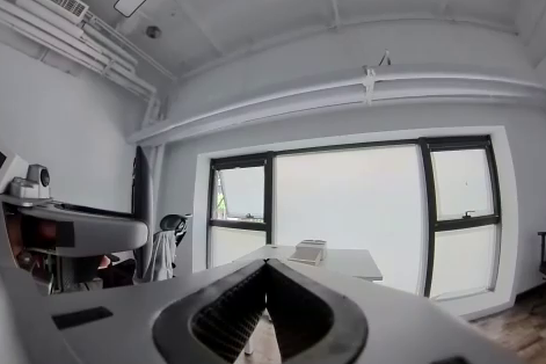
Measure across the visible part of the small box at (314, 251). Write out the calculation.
Actual size: about 21.6 cm
Endpoints: (295, 248), (326, 254)
Size in the image = sqrt((326 - 295)^2 + (254 - 248)^2) = 32 px
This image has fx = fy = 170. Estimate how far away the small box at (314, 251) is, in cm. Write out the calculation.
Distance from the camera = focal length * actual size / size in the image = 170 * 21.6 / 32 = 114.8 cm
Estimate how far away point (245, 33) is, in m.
1.851
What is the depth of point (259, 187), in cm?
215.6
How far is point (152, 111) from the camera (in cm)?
216.9
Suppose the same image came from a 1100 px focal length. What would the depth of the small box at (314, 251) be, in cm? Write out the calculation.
Distance from the camera = focal length * actual size / size in the image = 1100 * 21.6 / 32 = 742.5 cm
